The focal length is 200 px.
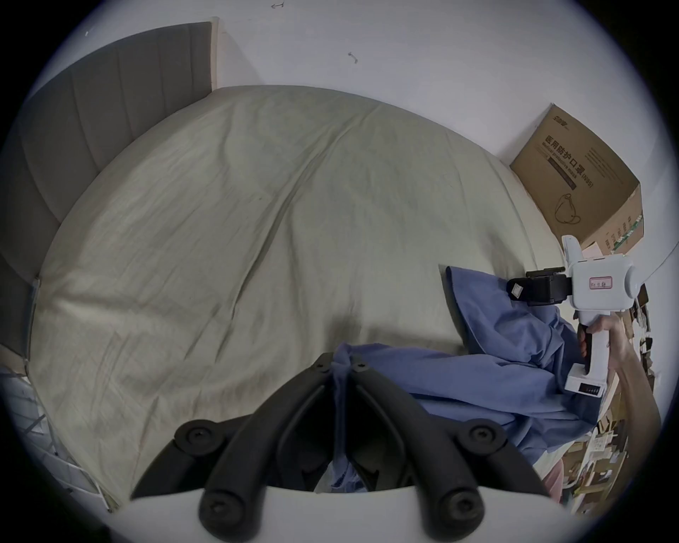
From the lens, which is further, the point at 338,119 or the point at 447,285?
the point at 338,119

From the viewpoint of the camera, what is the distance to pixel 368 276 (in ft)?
0.640

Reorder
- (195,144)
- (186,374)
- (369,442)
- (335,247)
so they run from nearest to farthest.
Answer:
(369,442) → (186,374) → (335,247) → (195,144)

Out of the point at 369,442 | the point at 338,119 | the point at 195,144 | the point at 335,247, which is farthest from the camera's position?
the point at 338,119

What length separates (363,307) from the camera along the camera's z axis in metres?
0.178

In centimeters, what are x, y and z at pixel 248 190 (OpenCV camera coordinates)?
(-11.3, -10.2, 21.9)

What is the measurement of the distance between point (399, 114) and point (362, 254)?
0.658 m

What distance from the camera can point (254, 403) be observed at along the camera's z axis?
0.399 ft

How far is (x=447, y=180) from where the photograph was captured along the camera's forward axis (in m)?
0.345

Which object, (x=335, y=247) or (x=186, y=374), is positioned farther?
(x=335, y=247)

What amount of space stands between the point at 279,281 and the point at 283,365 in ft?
0.236

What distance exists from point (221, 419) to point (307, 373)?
100 millimetres

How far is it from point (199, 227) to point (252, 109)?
0.406m

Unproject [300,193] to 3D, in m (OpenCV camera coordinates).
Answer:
(-0.048, -0.097, 0.232)

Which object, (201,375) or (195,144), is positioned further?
(195,144)

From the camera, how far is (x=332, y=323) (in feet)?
0.544

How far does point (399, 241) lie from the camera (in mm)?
227

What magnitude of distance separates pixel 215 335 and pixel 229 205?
0.482 ft

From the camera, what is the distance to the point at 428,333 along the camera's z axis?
179 mm

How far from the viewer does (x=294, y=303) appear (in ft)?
0.547

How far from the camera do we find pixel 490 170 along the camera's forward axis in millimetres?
506

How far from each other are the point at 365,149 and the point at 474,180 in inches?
11.55

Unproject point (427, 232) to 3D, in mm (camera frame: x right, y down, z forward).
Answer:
(115, -53, 246)
